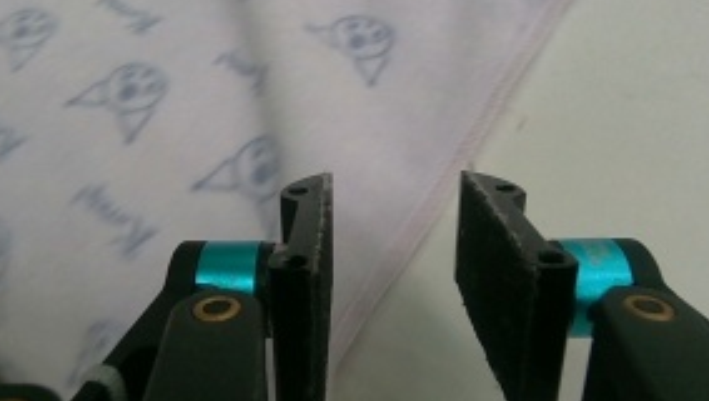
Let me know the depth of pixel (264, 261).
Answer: 0.079m
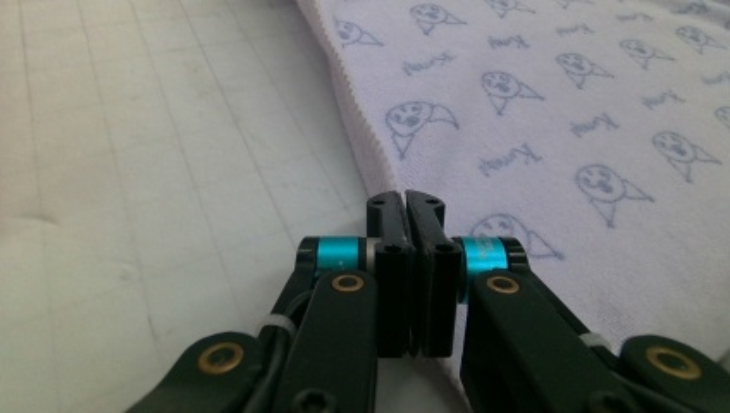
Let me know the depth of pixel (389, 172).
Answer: 0.110m
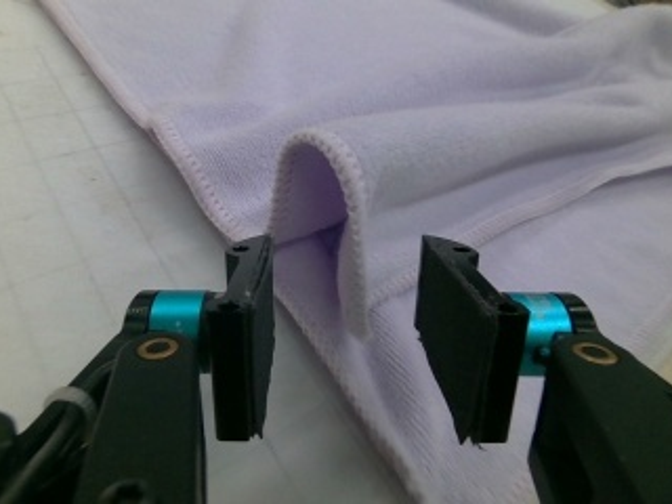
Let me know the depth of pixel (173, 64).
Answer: 0.200m
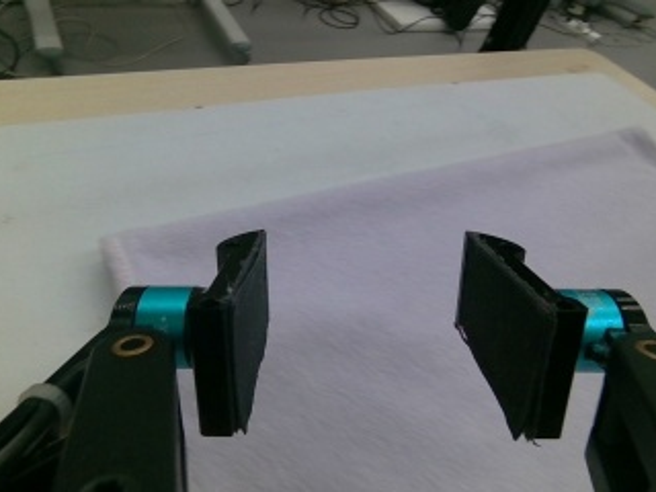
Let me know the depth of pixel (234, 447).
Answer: 0.144m
